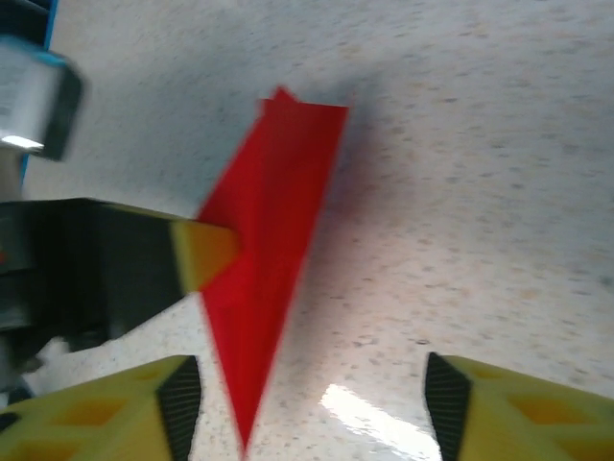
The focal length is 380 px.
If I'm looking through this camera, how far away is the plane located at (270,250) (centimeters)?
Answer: about 19.0 cm
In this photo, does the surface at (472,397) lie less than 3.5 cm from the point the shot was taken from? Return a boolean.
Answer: false
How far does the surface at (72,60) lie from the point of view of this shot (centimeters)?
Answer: about 50.4 cm
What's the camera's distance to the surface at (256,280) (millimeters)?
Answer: about 189 mm
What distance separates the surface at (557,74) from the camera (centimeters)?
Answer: about 15.4 cm
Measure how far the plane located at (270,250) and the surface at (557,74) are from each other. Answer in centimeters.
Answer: about 14.8 cm
